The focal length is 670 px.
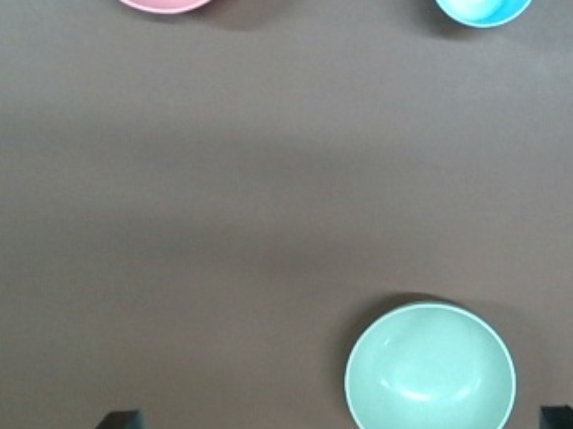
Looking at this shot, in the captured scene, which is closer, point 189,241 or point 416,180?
point 416,180

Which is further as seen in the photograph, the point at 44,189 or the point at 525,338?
the point at 44,189

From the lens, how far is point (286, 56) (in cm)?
55.1

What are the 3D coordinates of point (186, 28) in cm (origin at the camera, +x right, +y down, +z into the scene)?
(-8.1, -15.4, 56.2)

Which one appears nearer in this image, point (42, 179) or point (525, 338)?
point (525, 338)

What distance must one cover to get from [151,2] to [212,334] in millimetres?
284

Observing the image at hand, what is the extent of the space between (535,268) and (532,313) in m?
0.040

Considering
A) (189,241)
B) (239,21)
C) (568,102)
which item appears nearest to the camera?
(568,102)

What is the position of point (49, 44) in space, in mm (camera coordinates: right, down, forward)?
(-196, -144, 587)

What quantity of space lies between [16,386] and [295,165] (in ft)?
1.078

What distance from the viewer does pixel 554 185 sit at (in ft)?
1.735

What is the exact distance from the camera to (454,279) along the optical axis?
562 mm

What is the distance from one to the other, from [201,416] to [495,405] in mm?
261

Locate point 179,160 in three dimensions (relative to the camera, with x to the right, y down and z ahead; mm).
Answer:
(-89, -47, 585)

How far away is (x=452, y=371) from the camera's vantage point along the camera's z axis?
572 mm

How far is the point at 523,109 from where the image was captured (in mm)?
522

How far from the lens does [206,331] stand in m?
0.612

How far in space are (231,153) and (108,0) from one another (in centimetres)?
16.1

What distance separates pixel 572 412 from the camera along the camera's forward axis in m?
0.135

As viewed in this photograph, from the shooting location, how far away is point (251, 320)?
0.603 m

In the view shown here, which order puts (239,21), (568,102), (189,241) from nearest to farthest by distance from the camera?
(568,102), (239,21), (189,241)

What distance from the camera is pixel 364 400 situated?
0.569 m

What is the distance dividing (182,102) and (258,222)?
119mm
